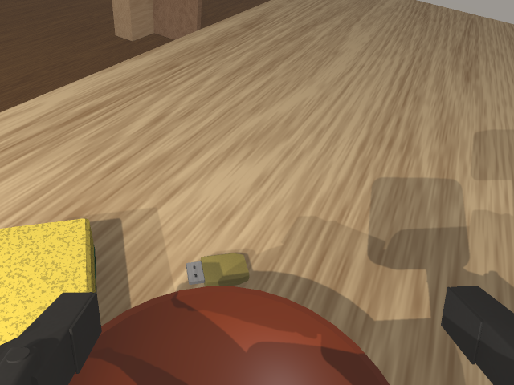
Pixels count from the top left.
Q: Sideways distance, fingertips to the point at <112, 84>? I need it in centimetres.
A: 15 centimeters left
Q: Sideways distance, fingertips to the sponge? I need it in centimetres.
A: 11 centimeters left
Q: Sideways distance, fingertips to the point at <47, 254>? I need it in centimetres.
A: 11 centimeters left
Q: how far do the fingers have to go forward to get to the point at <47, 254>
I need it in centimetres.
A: 8 centimeters
